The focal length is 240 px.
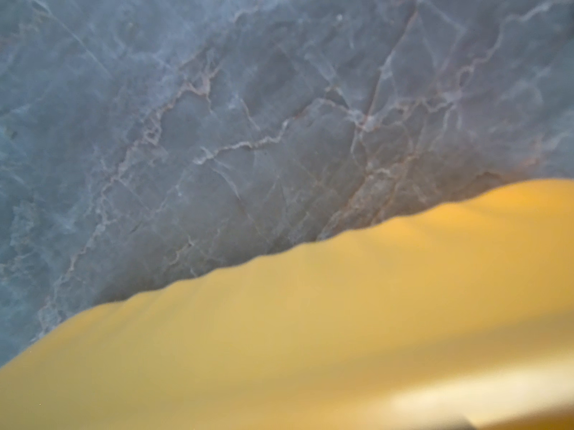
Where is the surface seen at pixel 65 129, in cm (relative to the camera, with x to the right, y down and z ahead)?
(-7.3, -2.7, 7.6)

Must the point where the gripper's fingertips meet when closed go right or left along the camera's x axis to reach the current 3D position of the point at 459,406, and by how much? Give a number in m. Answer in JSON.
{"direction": "right", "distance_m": 0.033}

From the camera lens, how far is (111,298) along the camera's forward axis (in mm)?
94

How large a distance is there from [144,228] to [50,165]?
0.036 metres

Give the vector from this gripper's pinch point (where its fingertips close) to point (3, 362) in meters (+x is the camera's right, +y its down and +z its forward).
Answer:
(-0.124, 0.014, 0.007)

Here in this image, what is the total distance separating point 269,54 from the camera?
0.231ft

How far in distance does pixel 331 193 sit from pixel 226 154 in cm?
3.7

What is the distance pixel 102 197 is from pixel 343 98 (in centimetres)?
8.8

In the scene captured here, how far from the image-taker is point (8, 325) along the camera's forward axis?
3.85 inches

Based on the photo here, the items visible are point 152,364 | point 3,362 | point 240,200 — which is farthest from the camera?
point 3,362

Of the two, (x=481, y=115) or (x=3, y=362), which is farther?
(x=3, y=362)

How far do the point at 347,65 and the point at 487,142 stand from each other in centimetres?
5.0

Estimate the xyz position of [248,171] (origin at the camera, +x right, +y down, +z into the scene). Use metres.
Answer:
(-0.013, -0.014, 0.080)

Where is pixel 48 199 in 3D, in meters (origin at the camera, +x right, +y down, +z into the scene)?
(-0.086, -0.005, 0.082)

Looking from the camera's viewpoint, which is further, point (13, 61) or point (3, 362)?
point (3, 362)

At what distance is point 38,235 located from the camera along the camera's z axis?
8.6cm

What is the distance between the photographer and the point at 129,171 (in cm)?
8.0

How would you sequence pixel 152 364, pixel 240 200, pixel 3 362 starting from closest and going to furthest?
pixel 152 364 < pixel 240 200 < pixel 3 362

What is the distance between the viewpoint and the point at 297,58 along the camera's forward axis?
7.1 cm

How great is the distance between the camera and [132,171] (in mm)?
80

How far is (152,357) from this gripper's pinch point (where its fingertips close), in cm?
4.8

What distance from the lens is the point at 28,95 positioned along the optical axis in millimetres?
73

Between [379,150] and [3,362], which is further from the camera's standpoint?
[3,362]

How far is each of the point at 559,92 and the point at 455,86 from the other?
0.031m

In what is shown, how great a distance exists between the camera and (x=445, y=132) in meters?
0.077
